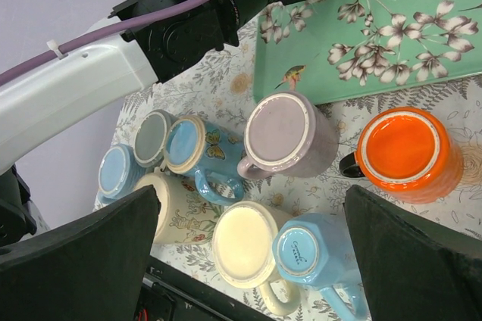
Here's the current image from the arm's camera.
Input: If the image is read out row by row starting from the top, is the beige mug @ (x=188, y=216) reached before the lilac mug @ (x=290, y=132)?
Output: no
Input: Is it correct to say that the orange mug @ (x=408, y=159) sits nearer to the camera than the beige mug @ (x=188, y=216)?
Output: yes
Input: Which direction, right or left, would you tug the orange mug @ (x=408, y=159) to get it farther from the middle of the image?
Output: right
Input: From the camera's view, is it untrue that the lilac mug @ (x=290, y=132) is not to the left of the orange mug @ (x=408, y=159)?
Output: yes
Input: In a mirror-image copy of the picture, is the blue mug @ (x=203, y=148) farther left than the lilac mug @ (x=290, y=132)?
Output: no
